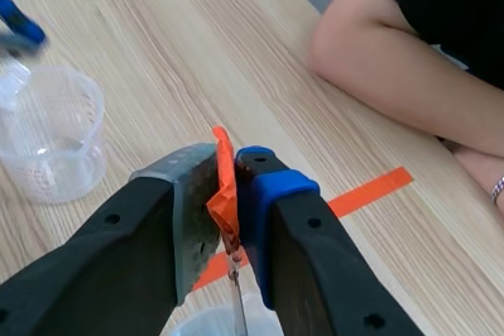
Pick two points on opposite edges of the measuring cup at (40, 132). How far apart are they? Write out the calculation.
Actual size ≈ 11.1 cm
Edges: (33, 199), (48, 67)
Apparent size = sqrt((48 - 33)^2 + (199 - 67)^2) = 133 px
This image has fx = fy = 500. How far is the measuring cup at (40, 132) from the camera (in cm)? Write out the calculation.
Depth = focal length * actual size / apparent size = 500 * 11.1 / 133 = 41.7 cm
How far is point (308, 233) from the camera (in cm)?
8.7
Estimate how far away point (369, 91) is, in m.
0.527
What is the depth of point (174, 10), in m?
0.605
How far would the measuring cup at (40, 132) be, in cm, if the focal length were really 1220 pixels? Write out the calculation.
Depth = focal length * actual size / apparent size = 1220 * 11.1 / 133 = 101.8 cm
